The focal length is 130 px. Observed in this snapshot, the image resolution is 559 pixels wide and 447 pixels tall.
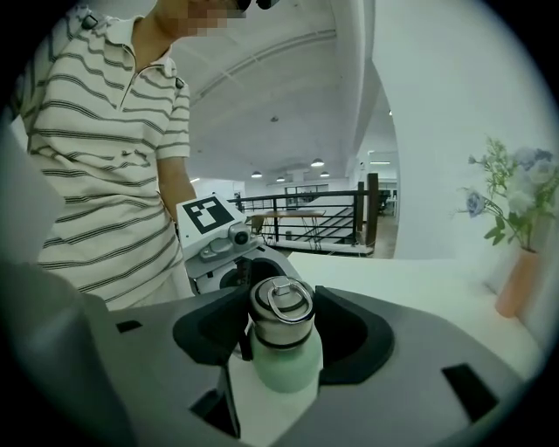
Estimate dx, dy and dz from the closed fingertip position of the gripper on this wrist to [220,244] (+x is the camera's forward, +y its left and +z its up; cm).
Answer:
(4.2, 6.5, 2.8)

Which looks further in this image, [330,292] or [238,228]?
[238,228]

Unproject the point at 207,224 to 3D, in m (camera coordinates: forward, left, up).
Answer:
(0.142, 0.086, -0.001)

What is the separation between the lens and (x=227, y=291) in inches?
3.12

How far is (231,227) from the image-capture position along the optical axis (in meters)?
0.158

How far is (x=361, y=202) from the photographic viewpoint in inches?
82.74

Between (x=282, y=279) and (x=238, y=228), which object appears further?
(x=238, y=228)

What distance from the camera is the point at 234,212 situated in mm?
175

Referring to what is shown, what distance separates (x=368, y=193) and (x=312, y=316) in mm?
2202

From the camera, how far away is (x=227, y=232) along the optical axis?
0.516ft

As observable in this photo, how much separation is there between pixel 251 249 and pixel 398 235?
41.30 inches

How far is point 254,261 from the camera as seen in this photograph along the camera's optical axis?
161 mm

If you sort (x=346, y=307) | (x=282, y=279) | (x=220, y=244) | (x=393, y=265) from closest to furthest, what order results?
(x=346, y=307) → (x=282, y=279) → (x=220, y=244) → (x=393, y=265)

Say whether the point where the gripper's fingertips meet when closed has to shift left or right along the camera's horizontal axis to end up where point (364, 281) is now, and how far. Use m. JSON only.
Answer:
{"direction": "right", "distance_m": 0.206}

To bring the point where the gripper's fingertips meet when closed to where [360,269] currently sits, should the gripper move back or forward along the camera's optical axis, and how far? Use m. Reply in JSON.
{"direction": "forward", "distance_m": 0.212}

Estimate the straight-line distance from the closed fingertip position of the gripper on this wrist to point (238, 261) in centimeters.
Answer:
7.0

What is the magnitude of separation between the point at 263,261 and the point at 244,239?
0.120 feet

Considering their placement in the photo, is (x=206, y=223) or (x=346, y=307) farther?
(x=206, y=223)

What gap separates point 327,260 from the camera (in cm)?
38.7

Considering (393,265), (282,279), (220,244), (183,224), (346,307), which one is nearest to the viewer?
(346,307)

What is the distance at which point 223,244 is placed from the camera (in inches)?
5.88

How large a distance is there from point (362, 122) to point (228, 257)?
2.622 m

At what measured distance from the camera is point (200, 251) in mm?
138

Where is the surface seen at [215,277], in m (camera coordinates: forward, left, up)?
(0.130, 0.072, -0.059)

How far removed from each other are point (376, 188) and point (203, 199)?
221.7 cm

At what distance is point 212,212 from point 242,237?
51mm

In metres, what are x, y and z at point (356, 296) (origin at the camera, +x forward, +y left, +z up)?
(0.067, -0.046, -0.044)
